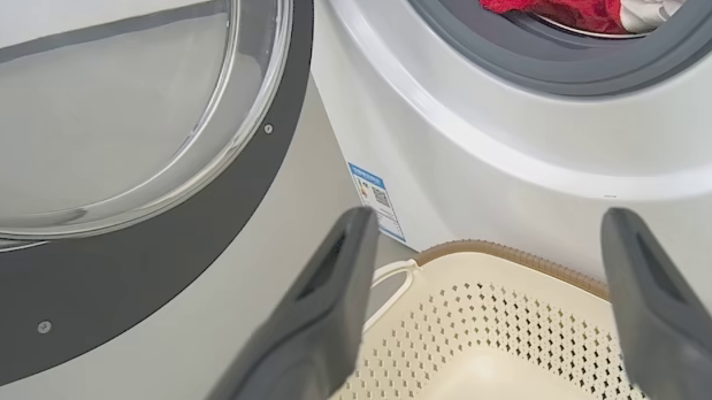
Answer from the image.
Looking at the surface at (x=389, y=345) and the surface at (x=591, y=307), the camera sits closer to the surface at (x=591, y=307).
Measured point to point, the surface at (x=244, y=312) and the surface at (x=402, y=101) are 375 mm apart.
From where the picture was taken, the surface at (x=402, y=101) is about 541 mm away.
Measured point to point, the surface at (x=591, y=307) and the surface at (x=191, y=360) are 486 mm apart.
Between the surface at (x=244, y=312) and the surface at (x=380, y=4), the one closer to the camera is the surface at (x=380, y=4).
